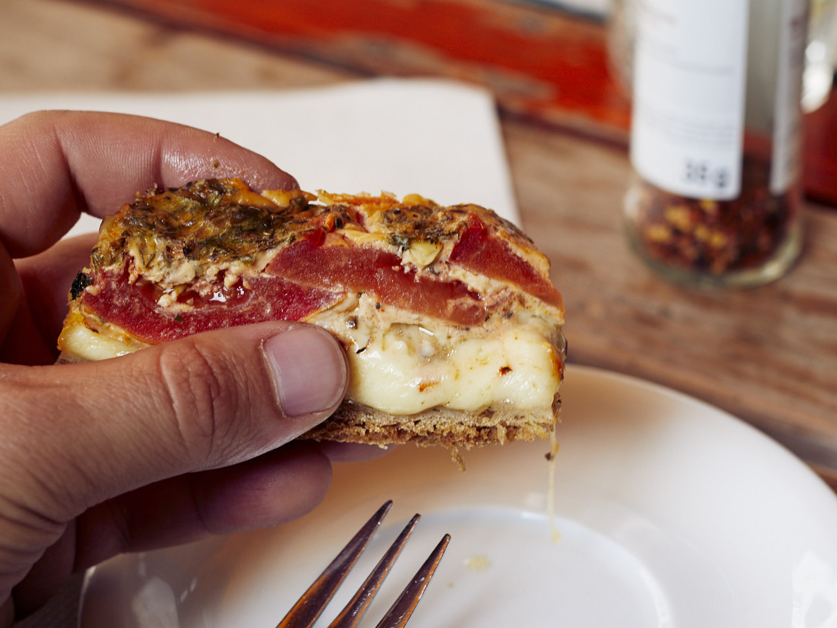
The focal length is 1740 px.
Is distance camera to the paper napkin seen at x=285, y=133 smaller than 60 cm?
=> Yes.
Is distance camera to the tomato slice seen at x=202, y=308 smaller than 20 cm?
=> No.
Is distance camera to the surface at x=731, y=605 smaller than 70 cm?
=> Yes.
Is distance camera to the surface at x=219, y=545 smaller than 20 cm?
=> No.
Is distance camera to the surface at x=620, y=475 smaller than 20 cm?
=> No.
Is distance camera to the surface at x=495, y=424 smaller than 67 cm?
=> Yes.
